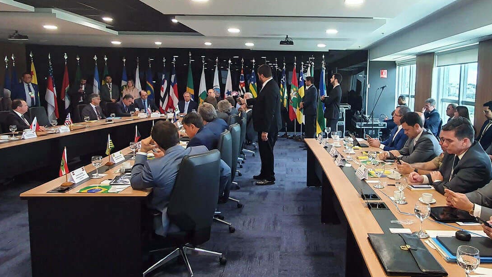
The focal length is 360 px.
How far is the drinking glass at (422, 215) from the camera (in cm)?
185.9
